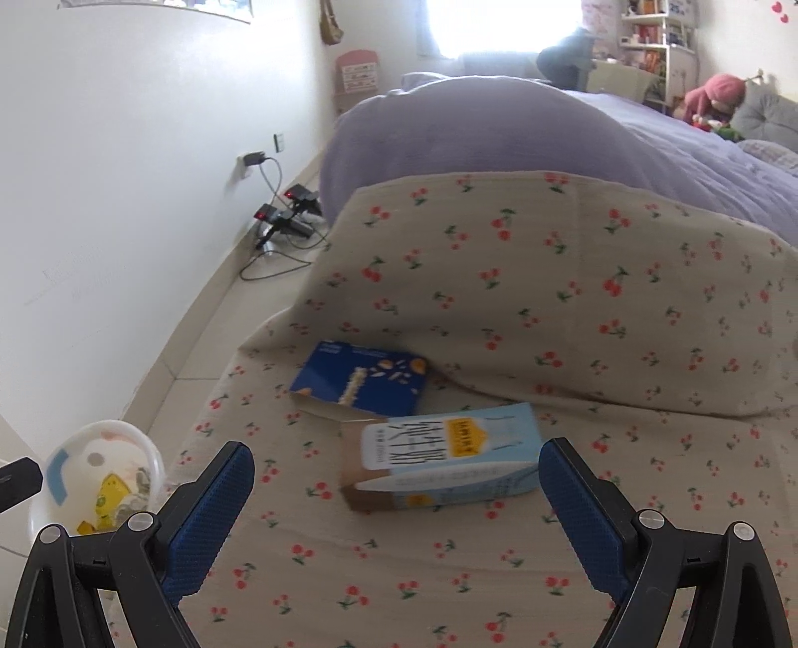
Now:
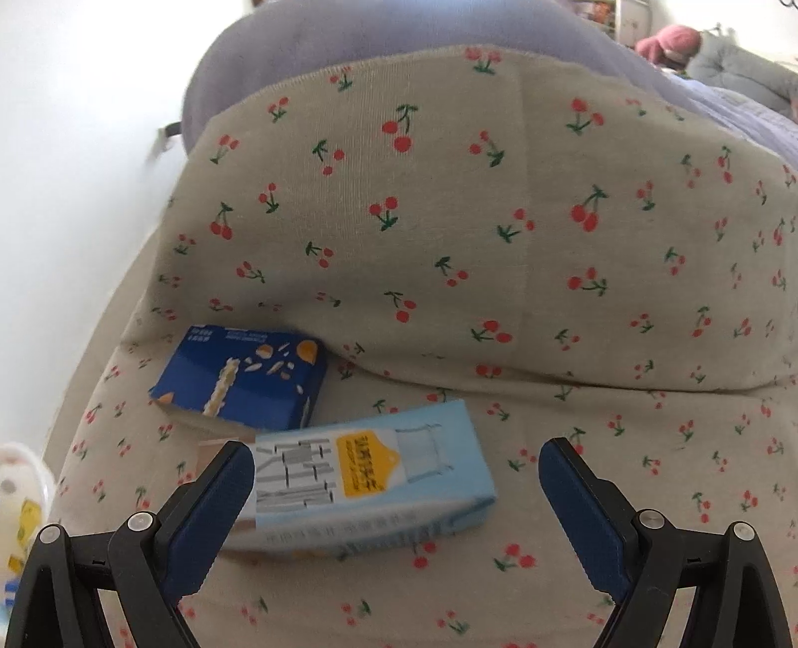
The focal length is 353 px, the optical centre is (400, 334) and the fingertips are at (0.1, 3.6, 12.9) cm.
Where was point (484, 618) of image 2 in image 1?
[534, 556]
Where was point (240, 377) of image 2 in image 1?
[368, 380]
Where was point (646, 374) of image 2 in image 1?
[654, 397]
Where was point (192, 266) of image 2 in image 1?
[337, 296]
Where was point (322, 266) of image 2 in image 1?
[443, 308]
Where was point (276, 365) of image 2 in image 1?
[395, 374]
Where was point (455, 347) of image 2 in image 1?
[524, 369]
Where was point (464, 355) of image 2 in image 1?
[528, 376]
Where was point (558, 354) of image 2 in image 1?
[592, 377]
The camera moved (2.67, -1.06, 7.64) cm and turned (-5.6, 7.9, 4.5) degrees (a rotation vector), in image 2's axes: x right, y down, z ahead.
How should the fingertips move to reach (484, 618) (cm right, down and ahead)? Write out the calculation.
Match in image 1: (534, 556)
Lens distortion: too large to triangulate
Depth by eye ≈ 10.7 cm
Right of the camera ≈ 3.4 cm
Down from the camera ≈ 11.6 cm
From the fingertips = (right, down, depth) - fingertips = (3.4, 11.6, 10.7) - (0.1, 3.6, 12.9) = (3.3, 8.0, -2.2) cm
Between the fingers? no
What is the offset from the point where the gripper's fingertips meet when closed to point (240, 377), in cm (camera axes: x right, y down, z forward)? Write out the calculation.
Match in image 1: (368, 380)
Lens distortion: too large to triangulate
Depth by eye ≈ 17.1 cm
Right of the camera ≈ -8.4 cm
Down from the camera ≈ 2.3 cm
From the fingertips = (right, down, depth) - fingertips = (-8.4, 2.3, 17.1) - (0.1, 3.6, 12.9) = (-8.5, -1.3, 4.2) cm
Between the fingers? no
